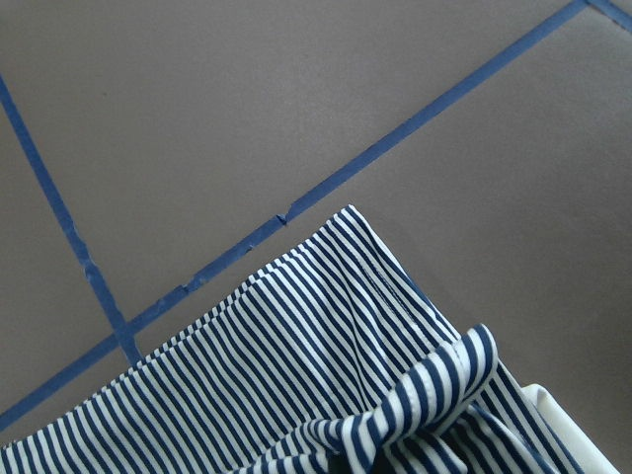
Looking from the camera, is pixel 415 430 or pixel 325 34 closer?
pixel 415 430

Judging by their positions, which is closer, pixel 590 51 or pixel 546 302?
pixel 546 302

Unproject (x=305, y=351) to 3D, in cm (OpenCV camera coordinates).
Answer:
(-0.7, 6.6, 26.1)

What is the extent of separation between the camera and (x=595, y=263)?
0.26 meters

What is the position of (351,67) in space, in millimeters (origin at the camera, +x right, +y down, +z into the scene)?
(25, -124, 337)

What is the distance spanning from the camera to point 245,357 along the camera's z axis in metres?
0.27

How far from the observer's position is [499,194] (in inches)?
11.15

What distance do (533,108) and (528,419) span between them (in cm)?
19.3

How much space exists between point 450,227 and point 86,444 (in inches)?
9.90

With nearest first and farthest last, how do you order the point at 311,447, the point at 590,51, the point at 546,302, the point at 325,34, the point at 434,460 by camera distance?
the point at 434,460 → the point at 311,447 → the point at 546,302 → the point at 590,51 → the point at 325,34

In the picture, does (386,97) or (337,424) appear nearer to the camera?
(337,424)

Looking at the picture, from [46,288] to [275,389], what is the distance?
0.18 m

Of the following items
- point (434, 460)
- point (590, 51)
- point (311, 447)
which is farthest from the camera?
point (590, 51)

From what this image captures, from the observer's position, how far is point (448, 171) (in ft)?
0.97

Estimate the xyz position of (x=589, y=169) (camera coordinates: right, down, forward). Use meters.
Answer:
(0.166, -0.040, 0.278)

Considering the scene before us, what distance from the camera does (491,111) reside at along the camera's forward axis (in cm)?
30.4

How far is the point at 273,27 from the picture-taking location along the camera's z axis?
1.196ft

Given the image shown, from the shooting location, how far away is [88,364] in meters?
0.29

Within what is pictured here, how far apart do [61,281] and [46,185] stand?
8.3cm

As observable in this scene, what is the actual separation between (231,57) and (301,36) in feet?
0.19

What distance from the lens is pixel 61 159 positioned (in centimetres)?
35.7

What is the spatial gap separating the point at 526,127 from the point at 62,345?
0.34 metres

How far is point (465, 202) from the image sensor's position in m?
0.28
